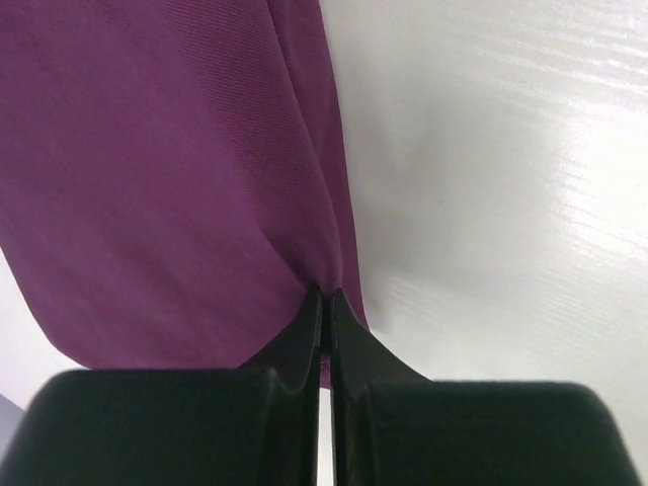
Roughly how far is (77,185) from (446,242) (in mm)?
168

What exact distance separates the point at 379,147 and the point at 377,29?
4.4 centimetres

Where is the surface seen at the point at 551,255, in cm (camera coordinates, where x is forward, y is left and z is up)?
(15.5, -8.7, -0.4)

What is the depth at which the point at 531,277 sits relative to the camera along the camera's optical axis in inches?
6.40

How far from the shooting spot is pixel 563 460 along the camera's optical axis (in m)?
0.030

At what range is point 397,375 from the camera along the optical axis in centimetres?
8.0

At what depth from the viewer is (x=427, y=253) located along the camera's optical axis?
17.7 centimetres

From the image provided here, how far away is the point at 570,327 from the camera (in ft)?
0.540

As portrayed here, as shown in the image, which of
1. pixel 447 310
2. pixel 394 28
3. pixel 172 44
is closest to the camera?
pixel 172 44

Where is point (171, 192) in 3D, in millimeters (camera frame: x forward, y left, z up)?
(159, 64, 21)

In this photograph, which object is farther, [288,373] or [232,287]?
[232,287]

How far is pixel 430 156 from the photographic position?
15.8 centimetres

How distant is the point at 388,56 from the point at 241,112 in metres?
0.064

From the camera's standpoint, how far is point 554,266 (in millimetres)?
157

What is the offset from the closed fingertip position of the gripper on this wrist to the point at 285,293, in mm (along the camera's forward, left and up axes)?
(2, 16, 2)

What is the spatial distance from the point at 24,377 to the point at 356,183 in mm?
468

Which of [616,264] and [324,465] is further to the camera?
[616,264]

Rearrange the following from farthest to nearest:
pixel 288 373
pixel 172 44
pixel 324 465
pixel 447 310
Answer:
pixel 447 310 > pixel 172 44 > pixel 324 465 > pixel 288 373

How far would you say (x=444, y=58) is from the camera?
0.141m

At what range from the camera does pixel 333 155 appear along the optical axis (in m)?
0.162

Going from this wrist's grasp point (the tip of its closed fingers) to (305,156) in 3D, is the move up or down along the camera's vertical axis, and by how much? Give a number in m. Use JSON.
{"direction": "up", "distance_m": 0.049}

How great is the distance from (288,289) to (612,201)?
12.1 centimetres

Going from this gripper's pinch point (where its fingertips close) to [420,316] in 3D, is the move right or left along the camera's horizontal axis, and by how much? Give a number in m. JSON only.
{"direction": "right", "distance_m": 0.045}

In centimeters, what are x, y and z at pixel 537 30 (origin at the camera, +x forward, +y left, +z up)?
(12.7, -6.7, 7.0)

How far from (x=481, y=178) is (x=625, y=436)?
0.135m

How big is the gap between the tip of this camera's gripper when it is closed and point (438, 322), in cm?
6.9

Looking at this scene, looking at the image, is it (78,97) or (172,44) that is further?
(78,97)
